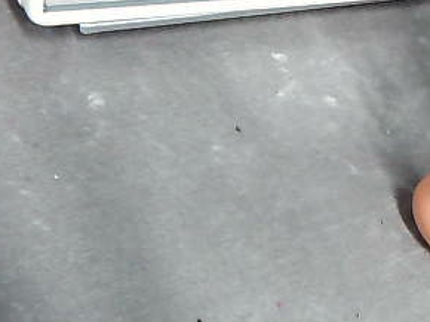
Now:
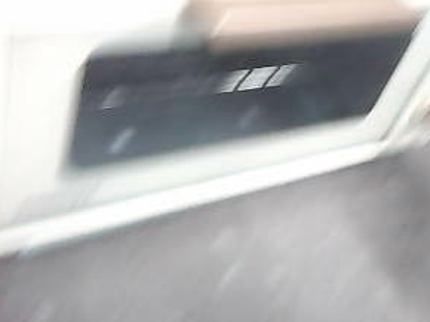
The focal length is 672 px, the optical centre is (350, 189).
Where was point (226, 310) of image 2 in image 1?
[276, 125]
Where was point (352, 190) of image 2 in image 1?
[416, 27]
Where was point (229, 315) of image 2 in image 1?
[278, 130]
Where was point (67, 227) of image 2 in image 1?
[125, 13]
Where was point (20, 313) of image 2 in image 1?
[74, 94]
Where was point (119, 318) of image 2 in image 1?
[171, 115]
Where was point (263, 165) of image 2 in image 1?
out of view
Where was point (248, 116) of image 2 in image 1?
out of view
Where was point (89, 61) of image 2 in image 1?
out of view
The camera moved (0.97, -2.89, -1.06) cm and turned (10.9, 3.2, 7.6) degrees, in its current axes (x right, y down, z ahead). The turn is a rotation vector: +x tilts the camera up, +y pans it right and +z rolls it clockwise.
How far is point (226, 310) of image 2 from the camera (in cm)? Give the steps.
Match in image 1: (276, 125)
Lens distortion: small
Corrected for the turn = (276, 125) rotated by (-10.9, -3.2, -7.6) degrees = (238, 266)
Shift in y = 266 - 310 = -44 px
Pixels from centre = 266 - 189 = 77 px
Depth = (focal length * move down - pixels from centre * move ahead) / shift = (672 * (-2.89) - 77 * (-1.06)) / (-44) = (-1942.08 - (-81.62)) / (-44) = -1860.46 / (-44) = 42.3 cm
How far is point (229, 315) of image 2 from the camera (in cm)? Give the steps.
Match in image 1: (278, 130)
Lens distortion: small
Corrected for the turn = (278, 130) rotated by (-10.9, -3.2, -7.6) degrees = (241, 271)
Shift in y = 271 - 315 = -44 px
Pixels from centre = 271 - 189 = 82 px
Depth = (focal length * move down - pixels from centre * move ahead) / shift = (672 * (-2.89) - 82 * (-1.06)) / (-44) = (-1942.08 - (-86.92)) / (-44) = -1855.16 / (-44) = 42.2 cm
